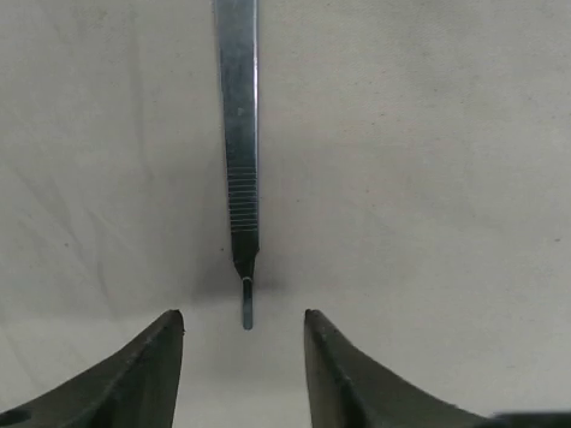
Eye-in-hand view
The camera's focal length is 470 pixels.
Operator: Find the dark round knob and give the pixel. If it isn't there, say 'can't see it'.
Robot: can't see it
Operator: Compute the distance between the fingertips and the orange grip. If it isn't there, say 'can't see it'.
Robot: can't see it
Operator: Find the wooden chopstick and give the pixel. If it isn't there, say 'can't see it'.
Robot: can't see it
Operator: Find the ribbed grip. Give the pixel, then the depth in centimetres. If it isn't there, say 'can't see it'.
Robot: (243, 200), 15 centimeters
